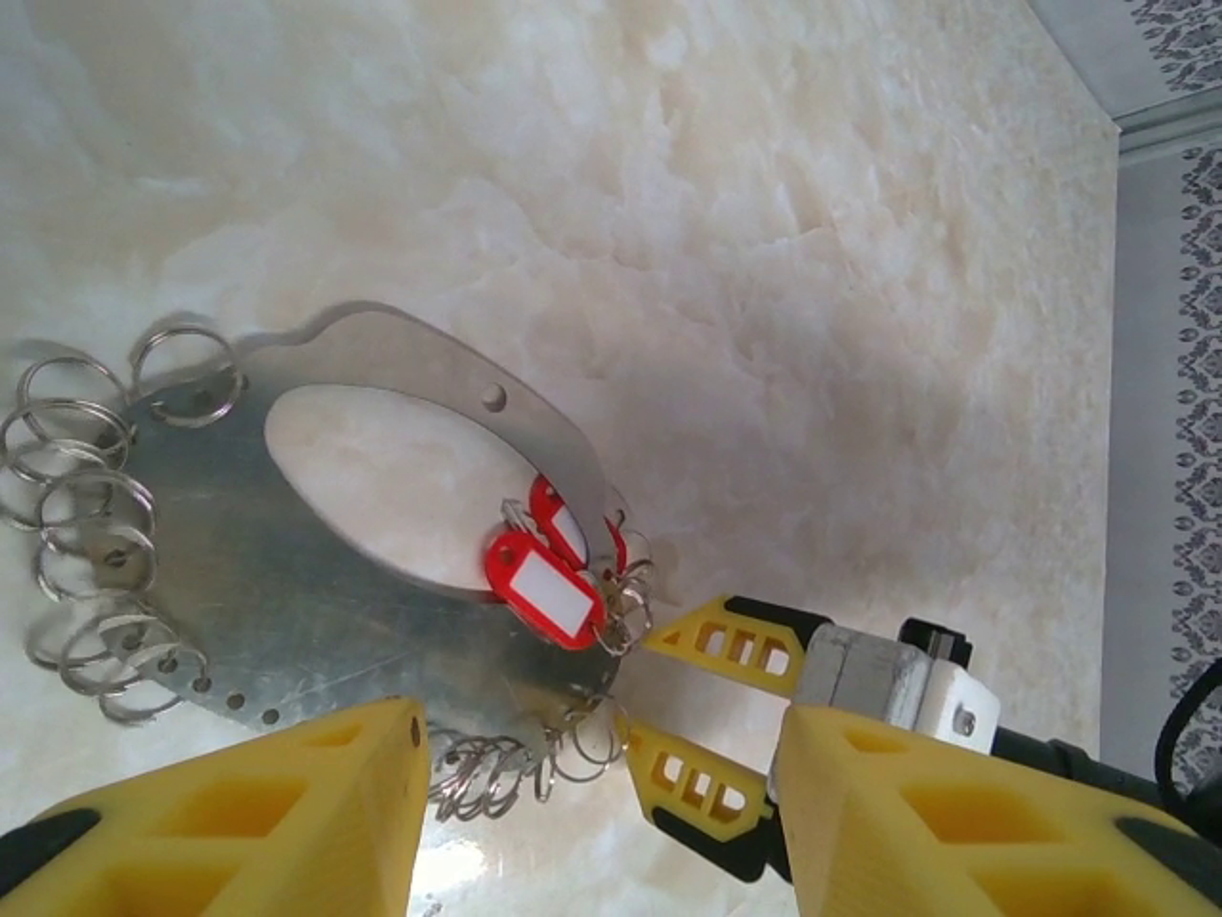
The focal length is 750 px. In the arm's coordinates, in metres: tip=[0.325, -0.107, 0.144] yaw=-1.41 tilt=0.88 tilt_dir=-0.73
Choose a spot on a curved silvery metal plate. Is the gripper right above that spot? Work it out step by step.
Curved silvery metal plate: at (308, 629)
Spot straight below the gripper: (250, 618)
Error right in the image ≈ 0.015 m
Error up in the image ≈ -0.005 m
Image right, in the arm's axes = (cos(yaw), sin(yaw)) = (cos(-1.41), sin(-1.41)) = (0.160, -0.987)
Image up, in the arm's axes = (-sin(yaw), cos(yaw)) = (0.987, 0.160)
Move = error right * image right + error up * image up = 0.015 * (0.160, -0.987) + (-0.005) * (0.987, 0.160) = (-0.003, -0.016) m
Target = tip + move = (0.325, -0.107) + (-0.003, -0.016) = (0.322, -0.123) m
Distance to move = sqrt((-0.003)^2 + (-0.016)^2) = 0.016 m
Lined up (within 0.02 m)? 0.016 < 0.02, so yes
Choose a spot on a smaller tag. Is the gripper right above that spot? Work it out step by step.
Smaller tag: at (531, 581)
Spot straight below the gripper: (250, 618)
Error right in the image ≈ 0.083 m
Error up in the image ≈ 0.004 m
Image right, in the arm's axes = (cos(yaw), sin(yaw)) = (cos(-1.41), sin(-1.41)) = (0.160, -0.987)
Image up, in the arm's axes = (-sin(yaw), cos(yaw)) = (0.987, 0.160)
Move = error right * image right + error up * image up = 0.083 * (0.160, -0.987) + 0.004 * (0.987, 0.160) = (0.017, -0.081) m
Target = tip + move = (0.325, -0.107) + (0.017, -0.081) = (0.342, -0.188) m
Distance to move = sqrt(0.017^2 + (-0.081)^2) = 0.083 m
Lined up (within 0.02 m)? 0.083 >= 0.02, so no
